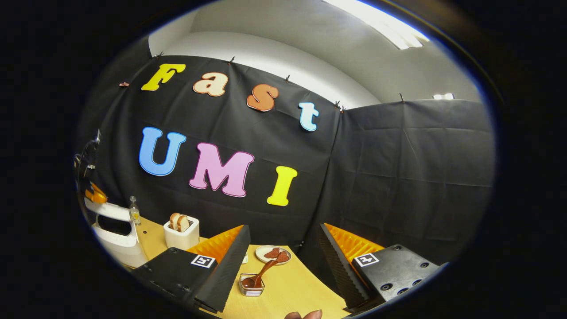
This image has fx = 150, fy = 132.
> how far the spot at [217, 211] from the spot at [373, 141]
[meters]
Straight line: 1.208 metres.
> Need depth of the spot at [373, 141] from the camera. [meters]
Roughly 0.895 metres.
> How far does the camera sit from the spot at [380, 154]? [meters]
It's 0.816 metres away.
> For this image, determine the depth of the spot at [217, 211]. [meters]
Roughly 0.772 metres from the viewpoint.
